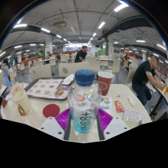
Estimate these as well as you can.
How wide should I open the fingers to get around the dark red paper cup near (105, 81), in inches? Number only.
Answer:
2.6
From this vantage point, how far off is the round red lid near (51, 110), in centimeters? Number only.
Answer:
26.1
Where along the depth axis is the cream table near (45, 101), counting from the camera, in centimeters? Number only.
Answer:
31.1
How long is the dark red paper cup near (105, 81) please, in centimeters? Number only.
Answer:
14.0
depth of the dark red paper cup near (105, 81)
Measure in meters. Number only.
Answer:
0.326
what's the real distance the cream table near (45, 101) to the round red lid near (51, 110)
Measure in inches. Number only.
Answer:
3.4
